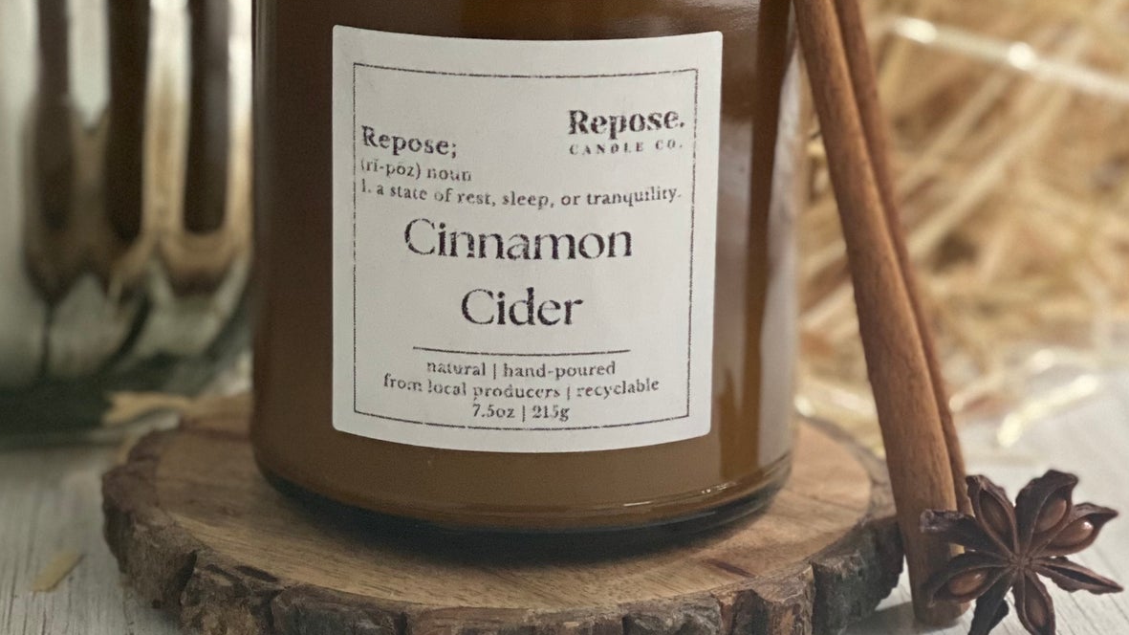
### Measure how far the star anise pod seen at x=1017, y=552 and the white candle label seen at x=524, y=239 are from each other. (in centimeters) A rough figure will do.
Roughly 8 cm.

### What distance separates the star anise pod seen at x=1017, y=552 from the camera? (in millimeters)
I'd estimate 445 mm.

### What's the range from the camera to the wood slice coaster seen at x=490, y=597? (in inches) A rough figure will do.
Around 17 in.

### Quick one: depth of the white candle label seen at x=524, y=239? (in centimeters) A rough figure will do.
Somewhere near 43 cm.

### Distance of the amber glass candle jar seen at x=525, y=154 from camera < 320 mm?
No.

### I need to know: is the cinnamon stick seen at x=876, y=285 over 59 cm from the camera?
No.

